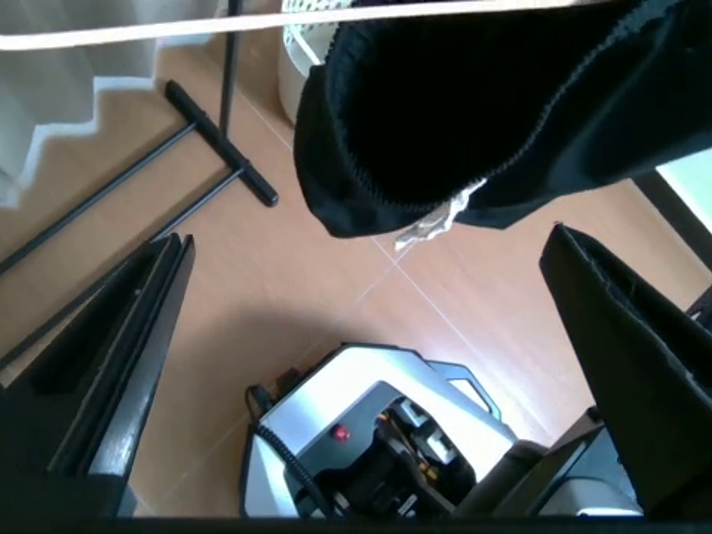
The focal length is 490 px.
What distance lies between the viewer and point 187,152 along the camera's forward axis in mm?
1223

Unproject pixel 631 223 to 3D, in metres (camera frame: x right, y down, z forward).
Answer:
(0.873, -0.140, 1.583)

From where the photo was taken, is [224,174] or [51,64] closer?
[51,64]

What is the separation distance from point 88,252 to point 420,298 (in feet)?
2.776

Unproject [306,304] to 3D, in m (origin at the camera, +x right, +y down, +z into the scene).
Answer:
(-0.130, 0.097, 1.240)

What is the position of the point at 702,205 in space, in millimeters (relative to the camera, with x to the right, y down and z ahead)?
(1079, -192, 1562)

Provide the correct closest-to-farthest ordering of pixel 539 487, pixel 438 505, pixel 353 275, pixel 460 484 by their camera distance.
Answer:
pixel 539 487, pixel 438 505, pixel 460 484, pixel 353 275

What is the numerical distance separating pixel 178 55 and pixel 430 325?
989mm

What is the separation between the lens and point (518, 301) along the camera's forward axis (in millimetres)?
1411

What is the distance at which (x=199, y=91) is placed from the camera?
126.1 centimetres

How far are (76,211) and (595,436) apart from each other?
1.153 metres

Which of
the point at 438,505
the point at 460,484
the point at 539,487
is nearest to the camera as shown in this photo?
the point at 539,487

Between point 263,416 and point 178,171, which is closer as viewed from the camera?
point 263,416

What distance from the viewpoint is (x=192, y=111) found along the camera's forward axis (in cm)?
121.5

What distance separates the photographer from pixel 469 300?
1371 millimetres

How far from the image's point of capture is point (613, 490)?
37.0 centimetres

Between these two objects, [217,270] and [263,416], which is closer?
[263,416]

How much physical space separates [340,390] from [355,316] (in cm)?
32.4

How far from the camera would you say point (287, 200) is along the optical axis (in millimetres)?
1276

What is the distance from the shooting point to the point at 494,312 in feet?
4.540

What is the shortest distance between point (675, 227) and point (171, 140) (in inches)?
61.94

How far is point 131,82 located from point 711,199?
5.611 ft

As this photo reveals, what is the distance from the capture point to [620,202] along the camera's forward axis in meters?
1.591
